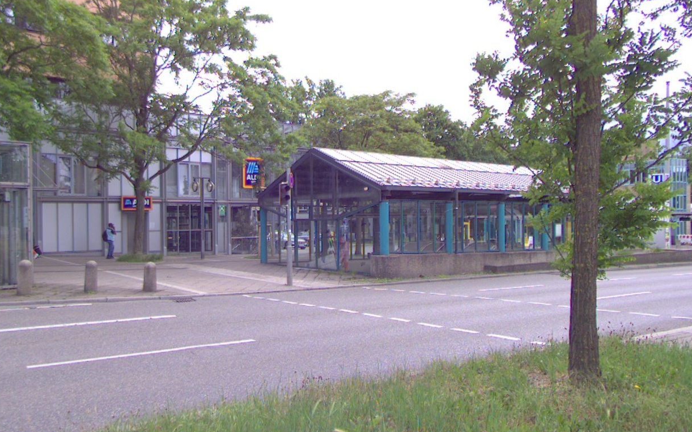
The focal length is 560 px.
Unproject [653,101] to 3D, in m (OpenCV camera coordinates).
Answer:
(2.62, -0.95, 5.18)

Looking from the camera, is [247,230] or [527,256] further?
[247,230]

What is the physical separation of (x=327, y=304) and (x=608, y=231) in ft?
22.9

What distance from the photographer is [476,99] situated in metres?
5.23

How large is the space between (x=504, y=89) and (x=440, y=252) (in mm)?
16463

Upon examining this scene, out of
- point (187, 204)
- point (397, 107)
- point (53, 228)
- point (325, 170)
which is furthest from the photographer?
point (397, 107)

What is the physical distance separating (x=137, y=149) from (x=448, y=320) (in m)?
17.3

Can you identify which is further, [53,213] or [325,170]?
[53,213]

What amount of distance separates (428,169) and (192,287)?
1234 centimetres

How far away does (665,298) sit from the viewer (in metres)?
12.7

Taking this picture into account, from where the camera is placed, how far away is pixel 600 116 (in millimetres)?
4638

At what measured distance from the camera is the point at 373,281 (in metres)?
17.2

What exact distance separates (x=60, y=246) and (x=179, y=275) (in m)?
13.5

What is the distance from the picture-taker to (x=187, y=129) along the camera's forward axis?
2714 centimetres

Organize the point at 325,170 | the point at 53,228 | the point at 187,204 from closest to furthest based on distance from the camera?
the point at 325,170 → the point at 53,228 → the point at 187,204

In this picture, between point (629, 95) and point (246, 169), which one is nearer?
point (629, 95)

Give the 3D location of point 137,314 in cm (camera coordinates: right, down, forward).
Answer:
(-376, 171, 968)

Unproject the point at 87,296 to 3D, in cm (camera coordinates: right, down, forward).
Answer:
(-588, 177, 1210)

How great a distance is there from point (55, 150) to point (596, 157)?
27.4m

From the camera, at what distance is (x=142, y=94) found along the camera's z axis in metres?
22.7

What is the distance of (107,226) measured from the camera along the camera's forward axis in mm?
25415

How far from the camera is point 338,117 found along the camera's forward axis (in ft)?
111

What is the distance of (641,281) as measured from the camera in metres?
17.3
